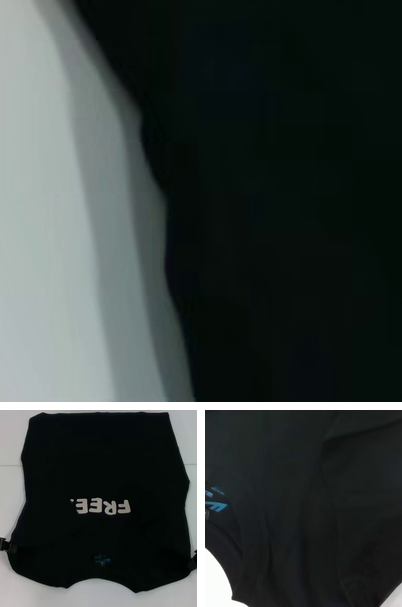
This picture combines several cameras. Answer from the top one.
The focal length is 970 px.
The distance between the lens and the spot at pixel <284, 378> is 21.2 centimeters.
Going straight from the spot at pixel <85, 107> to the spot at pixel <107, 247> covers 3.7 centimeters.
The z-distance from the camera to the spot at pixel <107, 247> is 22.5 centimeters.
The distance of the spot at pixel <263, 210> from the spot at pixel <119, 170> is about 3.6 centimeters.
